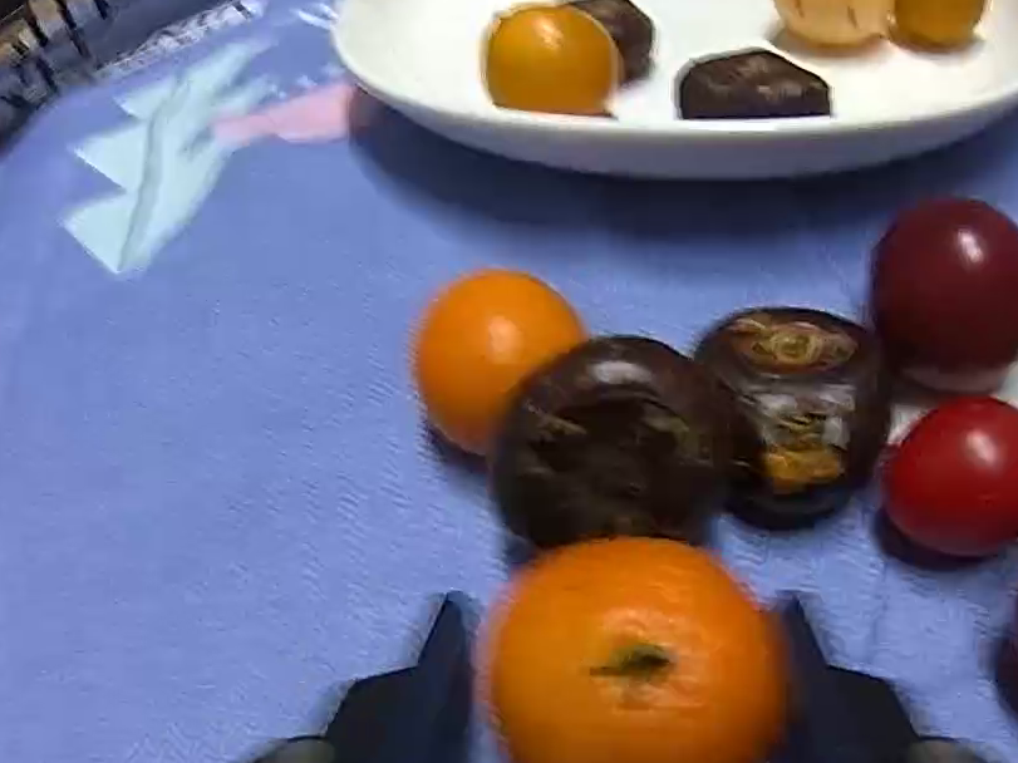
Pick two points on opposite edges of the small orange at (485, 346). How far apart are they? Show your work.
Actual size: about 3.3 cm
Opposite edges: (427, 415), (541, 281)
Size in the image = sqrt((541 - 427)^2 + (415 - 281)^2) = 176 px
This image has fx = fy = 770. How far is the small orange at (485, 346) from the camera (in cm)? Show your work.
Depth = focal length * actual size / size in the image = 770 * 3.3 / 176 = 14.4 cm
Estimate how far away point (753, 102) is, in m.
0.173
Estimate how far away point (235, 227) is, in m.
0.216
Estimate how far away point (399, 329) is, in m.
0.181
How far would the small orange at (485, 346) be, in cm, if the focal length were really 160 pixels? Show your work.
Depth = focal length * actual size / size in the image = 160 * 3.3 / 176 = 3.0 cm
